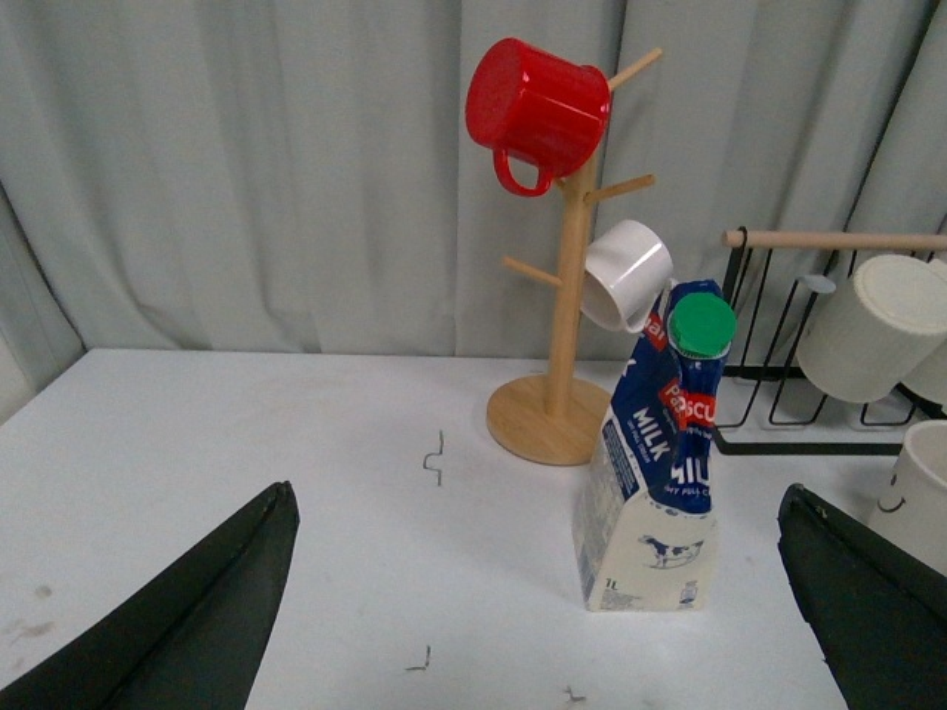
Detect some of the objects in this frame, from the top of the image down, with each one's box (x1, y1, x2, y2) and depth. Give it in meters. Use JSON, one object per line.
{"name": "red mug", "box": [465, 38, 611, 197], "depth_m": 0.351}
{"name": "wooden mug tree", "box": [487, 49, 663, 466], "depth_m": 0.528}
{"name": "white mug", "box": [582, 220, 673, 333], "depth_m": 0.468}
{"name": "black dish rack", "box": [715, 228, 947, 456], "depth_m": 0.555}
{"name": "white mug", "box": [798, 254, 947, 404], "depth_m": 0.413}
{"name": "white mug", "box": [903, 259, 947, 405], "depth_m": 0.464}
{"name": "blue white milk carton", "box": [573, 281, 735, 611], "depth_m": 0.318}
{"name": "white mug", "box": [867, 420, 947, 575], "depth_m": 0.381}

